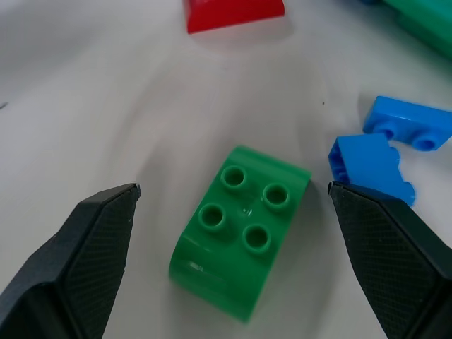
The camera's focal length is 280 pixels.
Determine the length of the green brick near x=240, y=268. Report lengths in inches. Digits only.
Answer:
2.2
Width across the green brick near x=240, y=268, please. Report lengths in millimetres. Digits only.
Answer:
30
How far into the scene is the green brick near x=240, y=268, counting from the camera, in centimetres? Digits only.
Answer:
8.5
